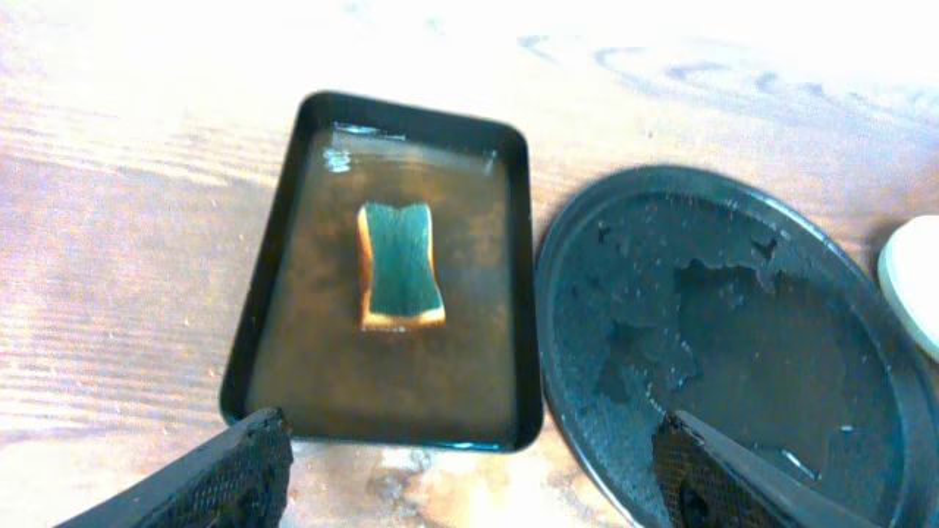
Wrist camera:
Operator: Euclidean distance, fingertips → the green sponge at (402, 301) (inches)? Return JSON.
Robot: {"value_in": 8.8}
